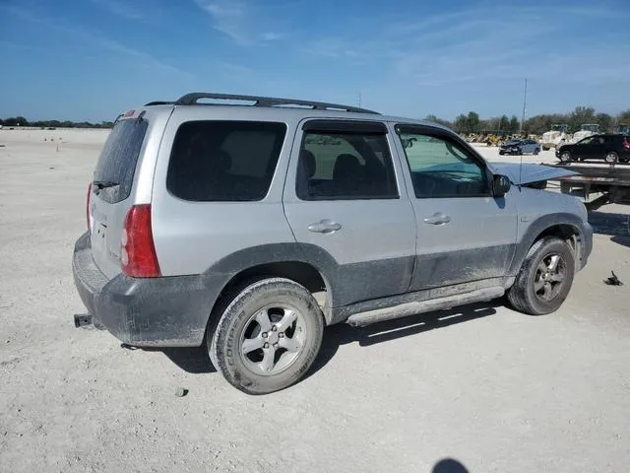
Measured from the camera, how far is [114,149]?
3.71m

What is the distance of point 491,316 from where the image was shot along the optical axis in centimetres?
507

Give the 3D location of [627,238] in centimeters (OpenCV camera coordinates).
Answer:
(529, 4, 871)

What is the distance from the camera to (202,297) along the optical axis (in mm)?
3229

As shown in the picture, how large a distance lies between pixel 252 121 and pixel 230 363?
1616mm

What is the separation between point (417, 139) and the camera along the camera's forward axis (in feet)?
14.1

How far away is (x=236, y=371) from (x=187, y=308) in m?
0.56

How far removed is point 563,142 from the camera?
165 feet

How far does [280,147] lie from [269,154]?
93 mm

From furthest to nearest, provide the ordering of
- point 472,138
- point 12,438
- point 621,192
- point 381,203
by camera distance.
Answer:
1. point 472,138
2. point 621,192
3. point 381,203
4. point 12,438

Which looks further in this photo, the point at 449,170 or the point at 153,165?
the point at 449,170

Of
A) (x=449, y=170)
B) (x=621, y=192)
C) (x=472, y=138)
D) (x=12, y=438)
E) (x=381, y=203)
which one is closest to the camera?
(x=12, y=438)

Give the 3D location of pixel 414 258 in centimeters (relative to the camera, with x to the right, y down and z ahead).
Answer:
(78, 17, 404)

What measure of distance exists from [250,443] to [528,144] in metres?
43.3

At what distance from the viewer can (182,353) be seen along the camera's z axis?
13.7ft

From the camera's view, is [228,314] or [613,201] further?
[613,201]

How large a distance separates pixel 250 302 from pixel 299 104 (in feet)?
5.28

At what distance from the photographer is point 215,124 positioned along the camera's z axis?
3.33m

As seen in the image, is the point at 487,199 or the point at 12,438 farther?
the point at 487,199

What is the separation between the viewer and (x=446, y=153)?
180 inches

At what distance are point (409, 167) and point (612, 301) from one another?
315 cm

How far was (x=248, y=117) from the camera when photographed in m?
3.48

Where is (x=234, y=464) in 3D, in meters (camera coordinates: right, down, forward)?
(-0.44, 1.26, 2.84)
